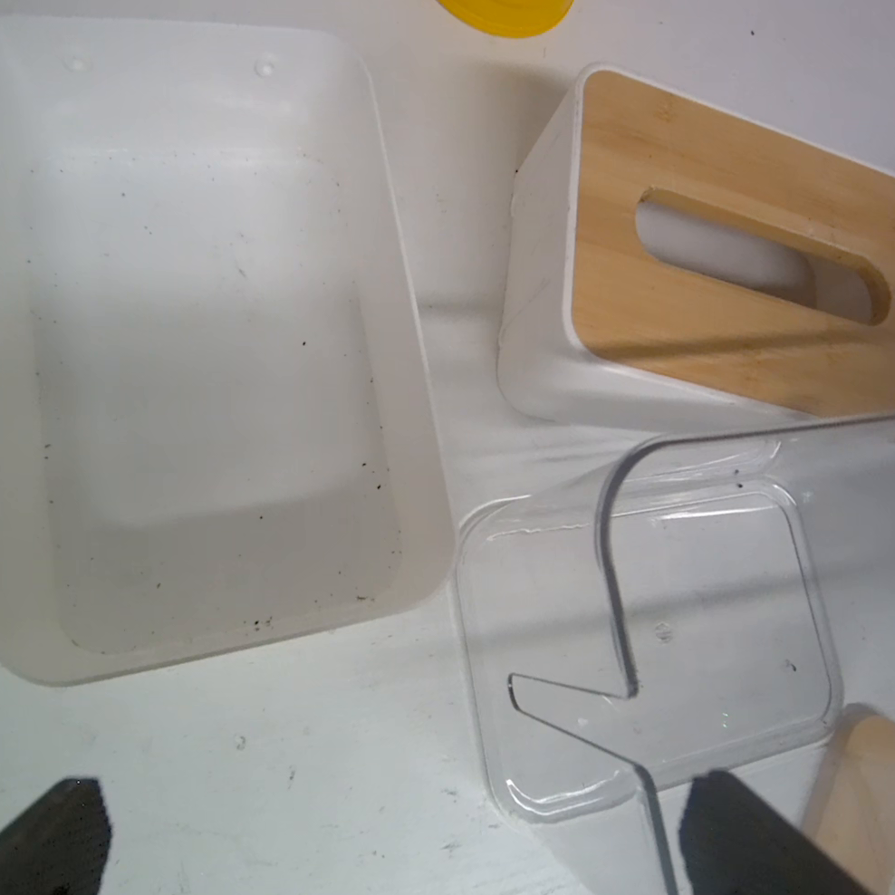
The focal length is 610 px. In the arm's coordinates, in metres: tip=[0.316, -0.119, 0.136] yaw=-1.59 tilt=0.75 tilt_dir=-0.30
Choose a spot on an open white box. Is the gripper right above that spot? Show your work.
Open white box: at (178, 344)
Spot straight below the gripper: (306, 702)
Gap right in the image ≈ -0.052 m
Gap up in the image ≈ 0.120 m
Image right, in the arm's axes = (cos(yaw), sin(yaw)) = (cos(-1.59), sin(-1.59)) = (-0.019, -1.000)
Image up, in the arm's axes = (-sin(yaw), cos(yaw)) = (1.000, -0.019)
Move = gap right · image right + gap up · image up = -0.052 · (-0.019, -1.000) + 0.120 · (1.000, -0.019) = (0.121, 0.050) m
Goal = tip + move = (0.316, -0.119) + (0.121, 0.050) = (0.437, -0.069) m
Distance to move = √(0.121² + 0.050²) = 0.131 m
Lined up (within 0.02 m)? 0.131 ≥ 0.02, so no
